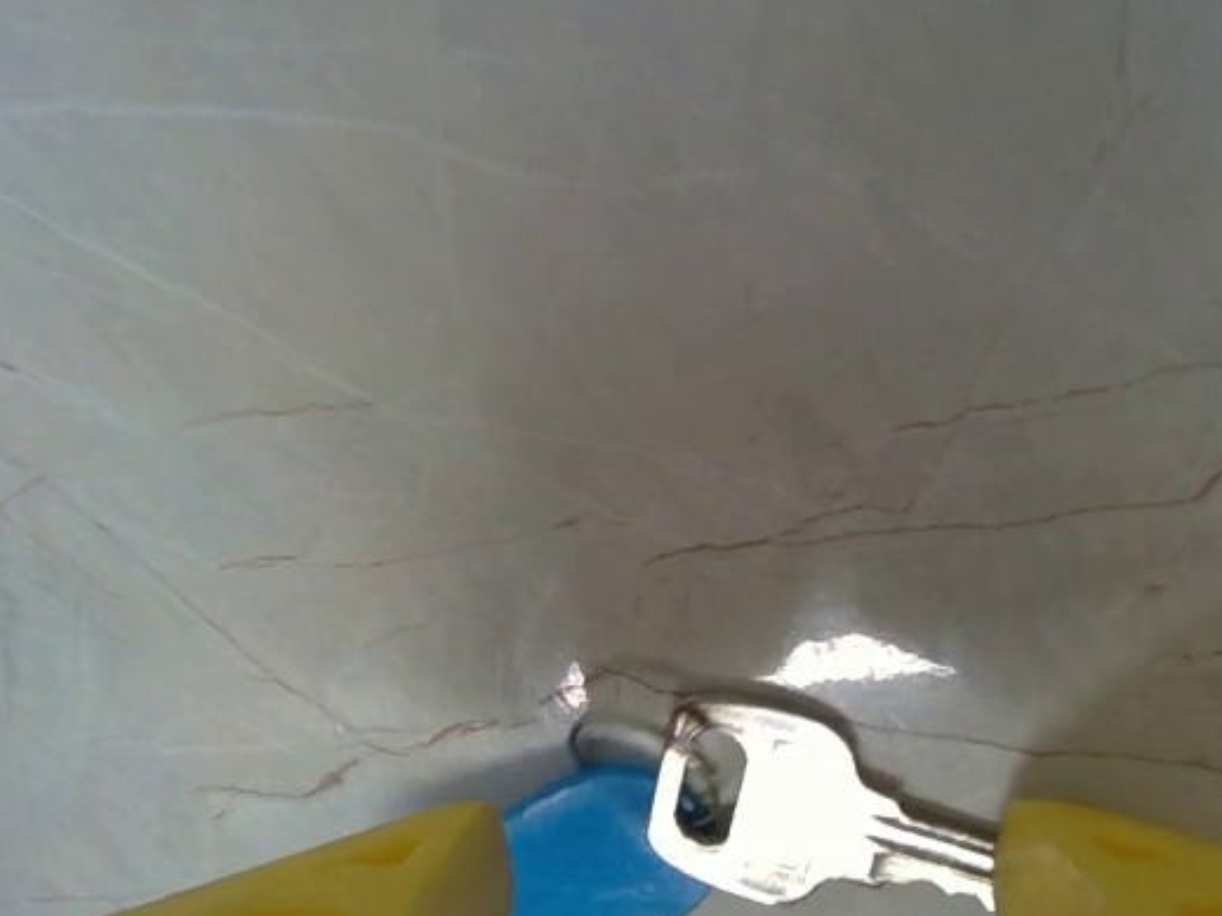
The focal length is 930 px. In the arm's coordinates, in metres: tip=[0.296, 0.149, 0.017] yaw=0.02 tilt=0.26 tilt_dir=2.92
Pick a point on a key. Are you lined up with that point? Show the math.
Key: pixel (785, 815)
Spot straight below the gripper: (765, 811)
Error right in the picture ~ 0.002 m
Error up in the picture ~ -0.001 m
Picture right, in the arm's axes = (cos(yaw), sin(yaw)) = (cos(0.02), sin(0.02)) = (1.000, 0.020)
Picture up, in the arm's axes = (-sin(yaw), cos(yaw)) = (-0.020, 1.000)
Move = error right * picture right + error up * picture up = 0.002 * (1.000, 0.020) + (-0.001) * (-0.020, 1.000) = (0.002, -0.001) m
Target = tip + move = (0.296, 0.149) + (0.002, -0.001) = (0.298, 0.148) m
Distance to move = sqrt(0.002**2 + (-0.001)**2) = 0.002 m
Lined up (within 0.02 m)? 0.002 < 0.02, so yes
